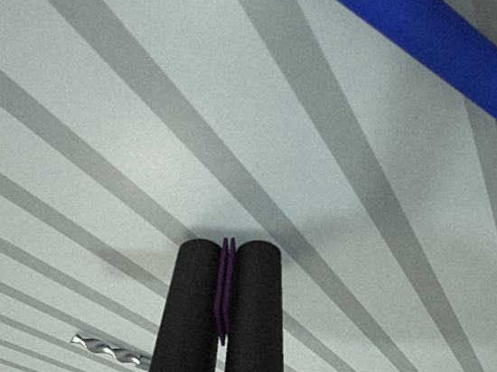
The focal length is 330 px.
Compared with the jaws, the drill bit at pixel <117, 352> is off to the left.
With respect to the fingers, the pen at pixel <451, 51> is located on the right.
